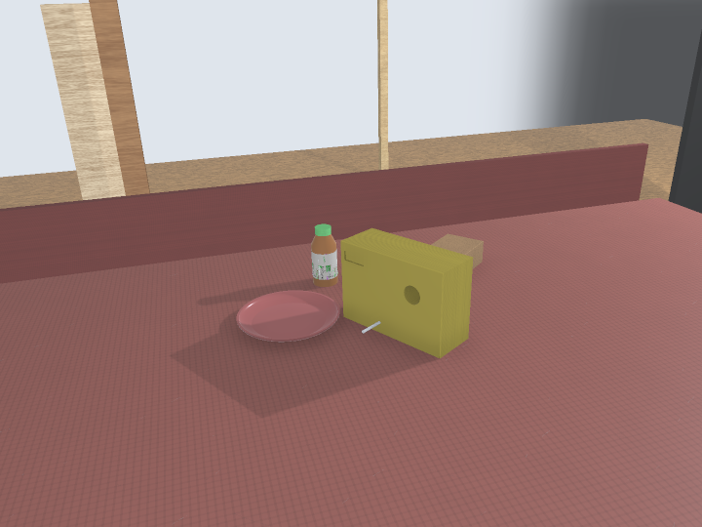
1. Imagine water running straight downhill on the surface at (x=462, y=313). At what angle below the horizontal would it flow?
90°
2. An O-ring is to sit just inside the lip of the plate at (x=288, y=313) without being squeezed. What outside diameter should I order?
164 millimetres
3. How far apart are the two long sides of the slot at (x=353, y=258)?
16 millimetres
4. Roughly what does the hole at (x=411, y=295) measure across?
30 millimetres
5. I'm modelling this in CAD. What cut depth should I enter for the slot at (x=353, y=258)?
4 millimetres
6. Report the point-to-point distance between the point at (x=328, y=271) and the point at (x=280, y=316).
144 millimetres
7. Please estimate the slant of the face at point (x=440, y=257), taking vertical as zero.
90°
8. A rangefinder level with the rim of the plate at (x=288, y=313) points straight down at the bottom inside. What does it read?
13 millimetres
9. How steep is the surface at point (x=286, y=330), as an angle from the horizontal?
0°
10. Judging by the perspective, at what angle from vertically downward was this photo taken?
67°
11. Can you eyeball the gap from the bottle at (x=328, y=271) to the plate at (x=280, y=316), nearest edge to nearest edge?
52 millimetres
